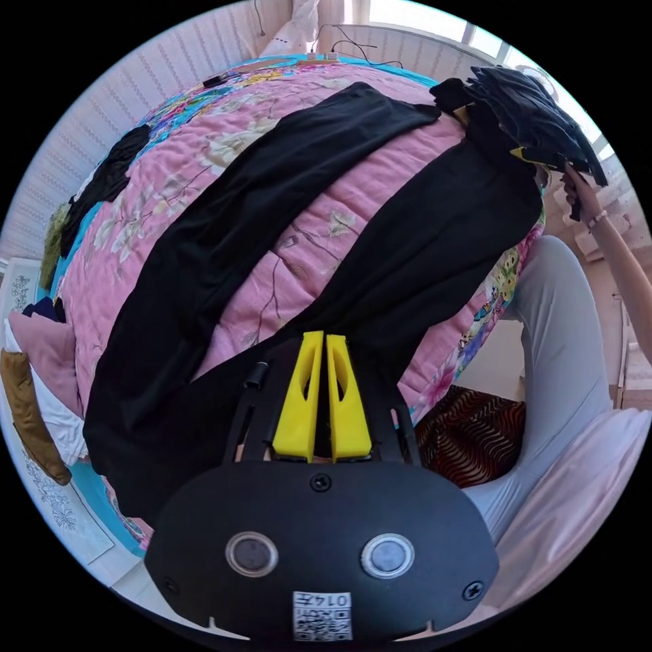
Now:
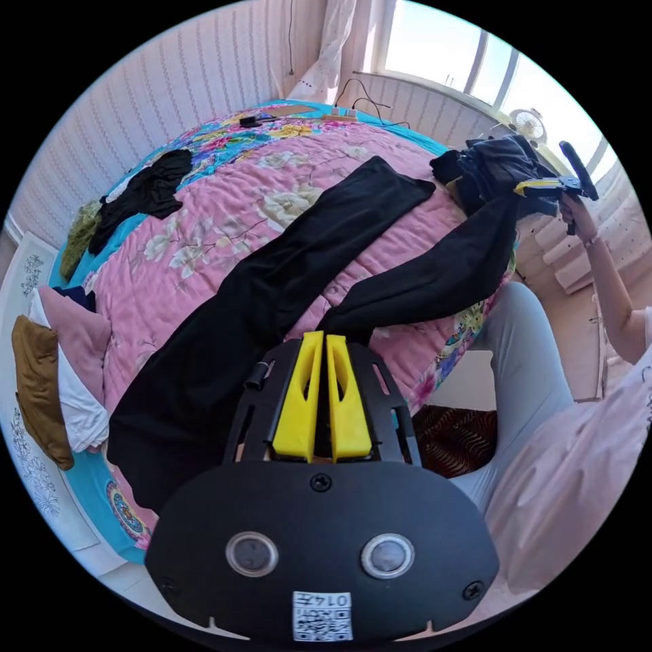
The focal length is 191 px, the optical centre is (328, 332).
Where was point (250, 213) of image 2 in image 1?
[193, 165]
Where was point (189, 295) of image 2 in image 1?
[124, 281]
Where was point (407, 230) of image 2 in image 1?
[408, 153]
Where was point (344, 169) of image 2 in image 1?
[317, 97]
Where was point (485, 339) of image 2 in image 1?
[516, 308]
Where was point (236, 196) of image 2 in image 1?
[180, 152]
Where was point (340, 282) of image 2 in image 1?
[303, 227]
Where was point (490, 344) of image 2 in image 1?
[521, 313]
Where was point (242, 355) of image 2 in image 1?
[166, 355]
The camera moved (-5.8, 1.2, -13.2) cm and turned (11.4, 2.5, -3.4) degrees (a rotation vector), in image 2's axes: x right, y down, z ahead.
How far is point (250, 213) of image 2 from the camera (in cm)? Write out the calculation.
Match in image 1: (193, 165)
Lens distortion: too large to triangulate
Depth ≈ 40.1 cm
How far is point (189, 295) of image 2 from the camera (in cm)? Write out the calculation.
Match in image 1: (124, 281)
Lens distortion: too large to triangulate
Depth ≈ 33.2 cm
